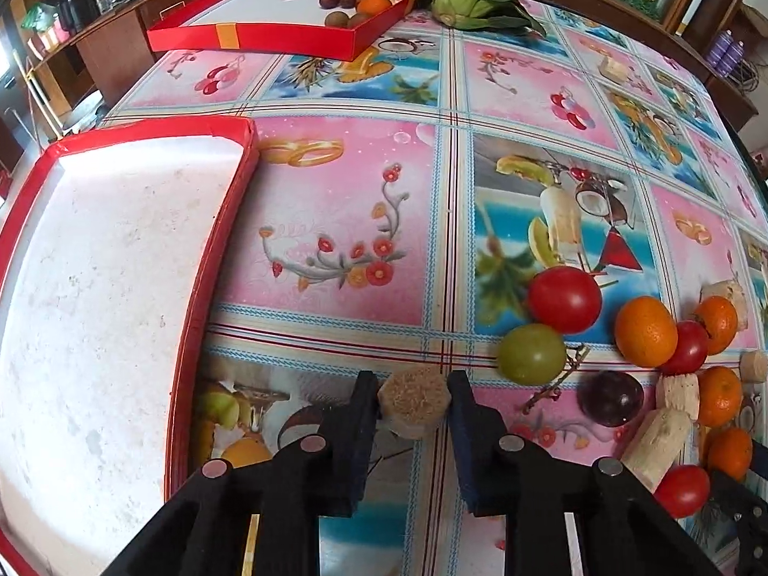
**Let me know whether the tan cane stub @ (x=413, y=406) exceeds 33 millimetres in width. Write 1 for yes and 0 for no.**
0

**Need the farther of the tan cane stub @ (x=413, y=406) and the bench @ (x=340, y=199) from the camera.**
the bench

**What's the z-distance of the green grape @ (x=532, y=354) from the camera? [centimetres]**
11.7 centimetres

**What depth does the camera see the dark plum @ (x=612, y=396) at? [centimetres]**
11.2 centimetres

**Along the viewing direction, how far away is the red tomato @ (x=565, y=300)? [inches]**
4.8 inches

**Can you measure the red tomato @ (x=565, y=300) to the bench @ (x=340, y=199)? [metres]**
0.115 metres

